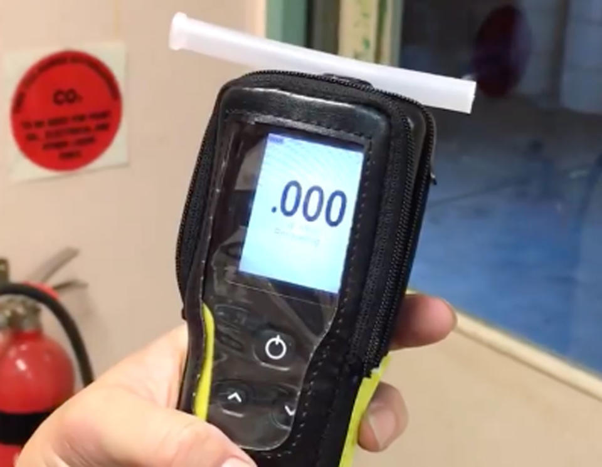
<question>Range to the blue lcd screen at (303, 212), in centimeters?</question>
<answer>50.9 centimeters</answer>
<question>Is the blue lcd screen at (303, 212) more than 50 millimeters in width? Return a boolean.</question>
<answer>False</answer>
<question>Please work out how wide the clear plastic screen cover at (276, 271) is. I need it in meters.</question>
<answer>0.044 meters</answer>
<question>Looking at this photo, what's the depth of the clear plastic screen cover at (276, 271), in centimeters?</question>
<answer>51.0 centimeters</answer>
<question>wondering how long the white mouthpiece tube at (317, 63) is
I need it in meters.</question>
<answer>0.106 meters</answer>
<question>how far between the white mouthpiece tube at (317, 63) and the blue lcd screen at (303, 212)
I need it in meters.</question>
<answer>0.054 meters</answer>
